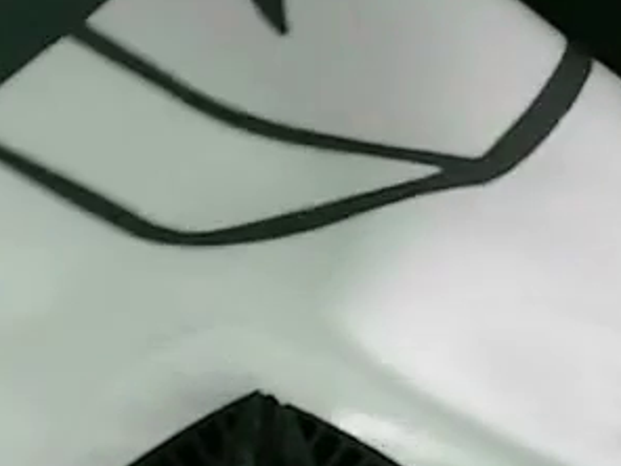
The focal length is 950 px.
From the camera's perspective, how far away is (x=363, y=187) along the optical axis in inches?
5.36

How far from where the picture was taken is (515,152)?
0.447 feet

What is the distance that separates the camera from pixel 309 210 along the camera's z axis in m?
0.136

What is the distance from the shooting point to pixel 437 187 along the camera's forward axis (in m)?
0.136
